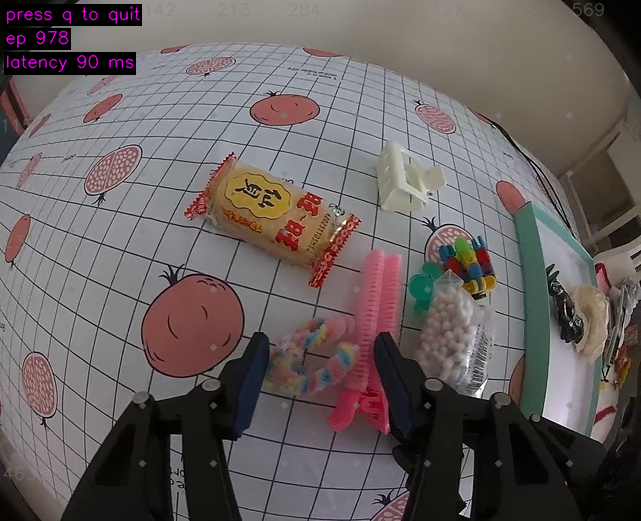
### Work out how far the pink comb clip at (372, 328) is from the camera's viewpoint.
12.6cm

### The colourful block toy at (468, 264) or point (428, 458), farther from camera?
The colourful block toy at (468, 264)

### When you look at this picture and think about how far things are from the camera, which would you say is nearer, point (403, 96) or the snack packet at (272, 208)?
The snack packet at (272, 208)

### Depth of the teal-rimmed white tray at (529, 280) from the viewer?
18.2cm

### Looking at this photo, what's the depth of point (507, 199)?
22.7cm

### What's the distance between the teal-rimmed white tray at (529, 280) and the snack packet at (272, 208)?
24.8cm

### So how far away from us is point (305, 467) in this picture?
11.6cm

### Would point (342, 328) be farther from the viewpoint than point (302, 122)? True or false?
False

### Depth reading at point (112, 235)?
13.8cm

